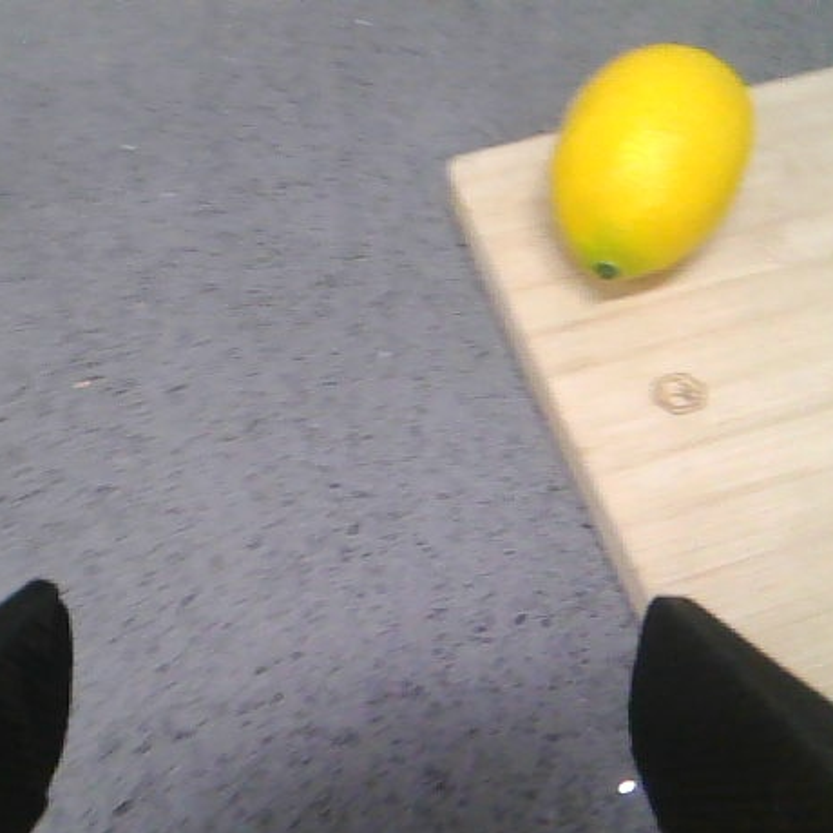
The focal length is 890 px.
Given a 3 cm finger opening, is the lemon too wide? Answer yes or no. yes
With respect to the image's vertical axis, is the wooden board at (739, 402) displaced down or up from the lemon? down
